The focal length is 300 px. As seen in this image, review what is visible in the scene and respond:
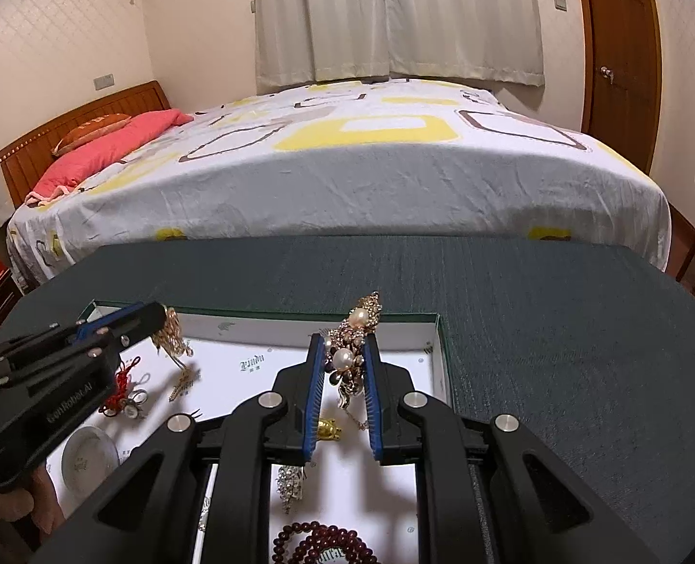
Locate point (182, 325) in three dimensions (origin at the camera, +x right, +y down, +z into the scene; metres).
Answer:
(-0.136, 0.037, 0.216)

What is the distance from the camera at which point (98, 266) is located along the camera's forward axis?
1.251 ft

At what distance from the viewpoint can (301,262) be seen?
32.6cm

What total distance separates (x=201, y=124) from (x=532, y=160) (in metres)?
1.170

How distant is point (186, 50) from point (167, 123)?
820mm

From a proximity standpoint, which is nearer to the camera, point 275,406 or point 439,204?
point 275,406

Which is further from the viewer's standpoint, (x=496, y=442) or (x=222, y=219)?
(x=222, y=219)

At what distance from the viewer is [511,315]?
8.70 inches

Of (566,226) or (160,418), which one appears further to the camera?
(566,226)

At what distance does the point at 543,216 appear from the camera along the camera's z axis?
1.019 feet

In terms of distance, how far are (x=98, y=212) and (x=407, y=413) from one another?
70.4 cm

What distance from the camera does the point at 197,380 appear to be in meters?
0.192

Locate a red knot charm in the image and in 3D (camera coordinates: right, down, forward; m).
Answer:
(122, 390), at (-0.177, 0.089, 0.174)

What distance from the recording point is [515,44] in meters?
1.018

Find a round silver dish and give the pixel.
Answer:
(88, 457)

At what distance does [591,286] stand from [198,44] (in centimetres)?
227.3

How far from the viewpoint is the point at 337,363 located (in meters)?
0.112

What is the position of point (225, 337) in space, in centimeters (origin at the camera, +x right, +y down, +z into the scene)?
(-9.4, 4.3, 21.4)

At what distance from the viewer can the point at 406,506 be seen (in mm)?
119
